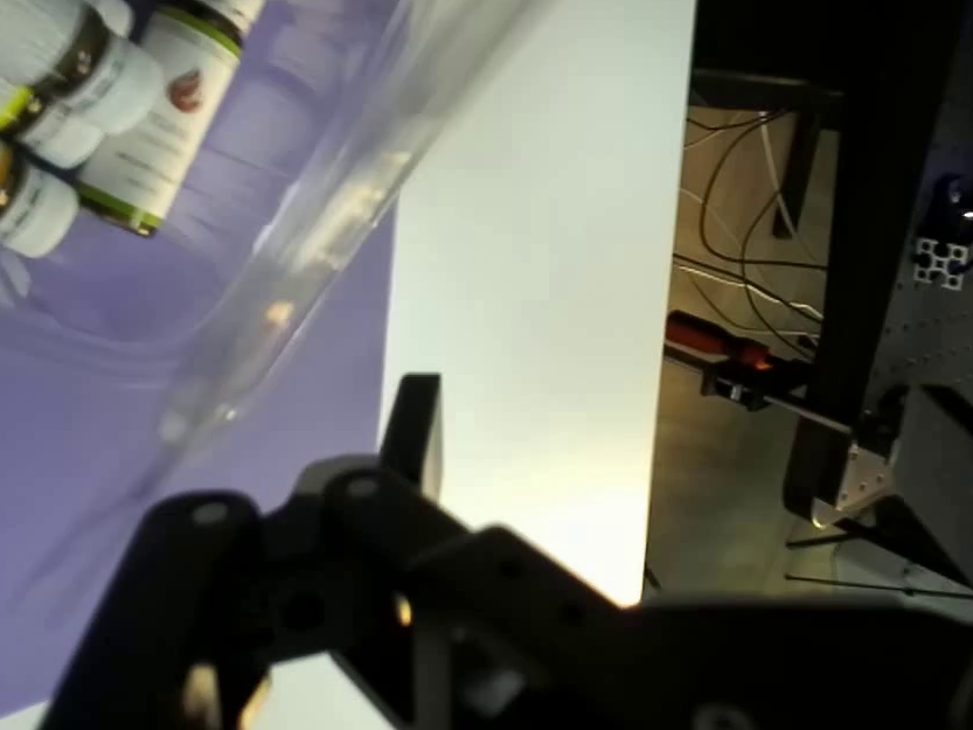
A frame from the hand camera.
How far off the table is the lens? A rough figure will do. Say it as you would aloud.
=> two hundred fifty-seven millimetres
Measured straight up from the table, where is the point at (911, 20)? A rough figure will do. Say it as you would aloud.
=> twenty-four millimetres
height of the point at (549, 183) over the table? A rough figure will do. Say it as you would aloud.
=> zero millimetres
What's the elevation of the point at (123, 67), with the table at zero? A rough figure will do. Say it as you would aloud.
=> twenty-six millimetres
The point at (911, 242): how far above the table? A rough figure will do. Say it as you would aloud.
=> fifty millimetres
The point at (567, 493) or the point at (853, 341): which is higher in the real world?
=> the point at (853, 341)
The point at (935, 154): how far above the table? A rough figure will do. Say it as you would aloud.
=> fifty-one millimetres
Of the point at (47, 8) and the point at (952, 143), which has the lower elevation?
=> the point at (47, 8)
